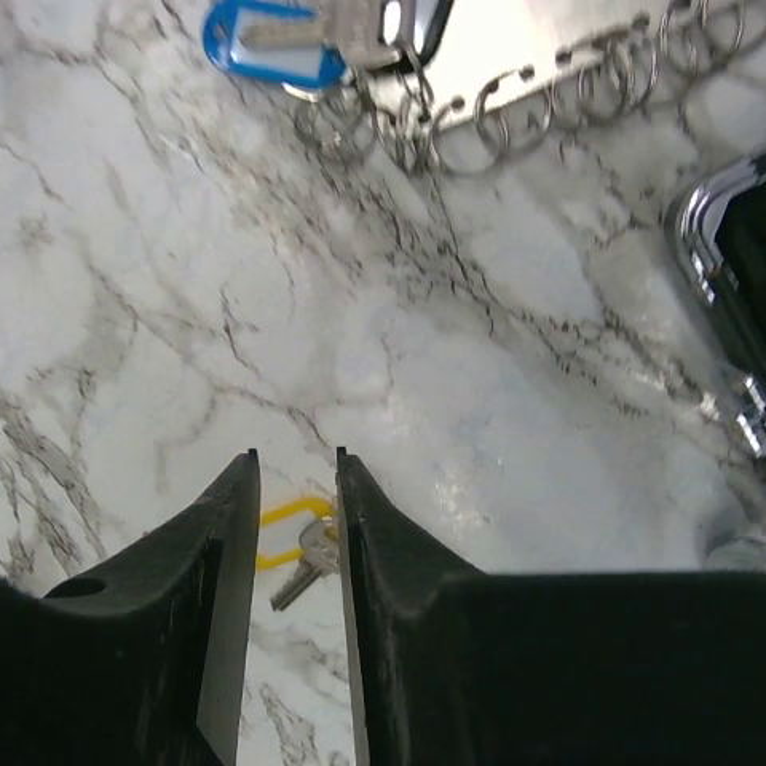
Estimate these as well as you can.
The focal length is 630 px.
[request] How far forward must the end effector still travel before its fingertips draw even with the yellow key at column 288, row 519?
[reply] 3 cm
